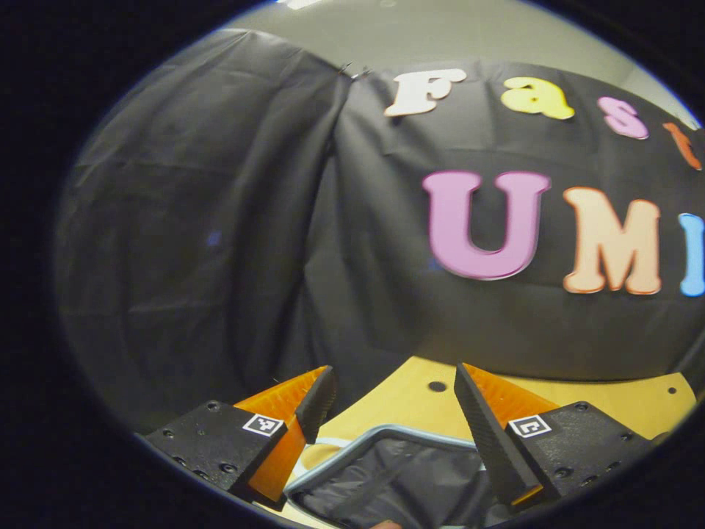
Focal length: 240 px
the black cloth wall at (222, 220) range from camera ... 0.528 m
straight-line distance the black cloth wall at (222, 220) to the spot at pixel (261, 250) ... 0.153 m
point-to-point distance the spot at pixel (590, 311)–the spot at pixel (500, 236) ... 0.327 m
